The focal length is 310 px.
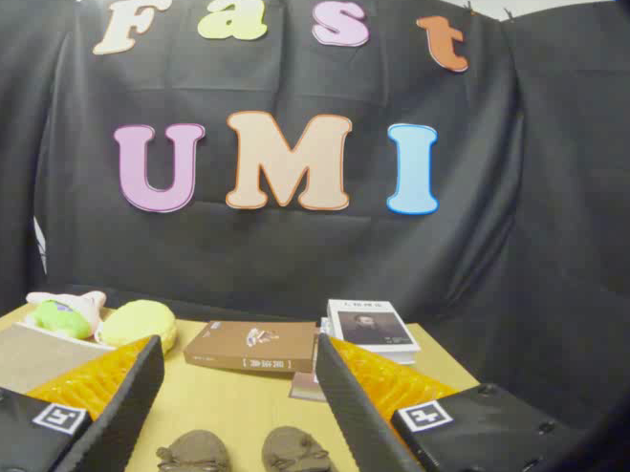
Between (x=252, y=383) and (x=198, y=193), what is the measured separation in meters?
0.623

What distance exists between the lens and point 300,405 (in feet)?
1.569

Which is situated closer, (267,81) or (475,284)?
(267,81)

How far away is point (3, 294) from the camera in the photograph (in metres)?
0.639

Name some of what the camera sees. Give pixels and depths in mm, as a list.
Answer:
- brown box (251,345): 580 mm
- table (221,407): 440 mm

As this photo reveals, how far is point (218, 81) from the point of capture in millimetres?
807

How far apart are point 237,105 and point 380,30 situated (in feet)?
1.969

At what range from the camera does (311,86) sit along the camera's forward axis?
84.9 cm

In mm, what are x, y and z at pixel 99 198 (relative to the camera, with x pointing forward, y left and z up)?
(823, 678, 134)

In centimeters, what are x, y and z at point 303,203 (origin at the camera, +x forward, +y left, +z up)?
(90.8, 3.2, 10.9)

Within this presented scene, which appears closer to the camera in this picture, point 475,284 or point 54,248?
point 54,248

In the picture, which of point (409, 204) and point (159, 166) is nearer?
point (159, 166)

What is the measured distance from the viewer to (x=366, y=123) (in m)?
0.890

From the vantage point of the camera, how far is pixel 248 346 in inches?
22.66

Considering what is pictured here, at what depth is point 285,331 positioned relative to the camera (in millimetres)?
638

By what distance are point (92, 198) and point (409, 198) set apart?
1016mm

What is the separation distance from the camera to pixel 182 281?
91.0 centimetres

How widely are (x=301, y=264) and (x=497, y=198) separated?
723 millimetres
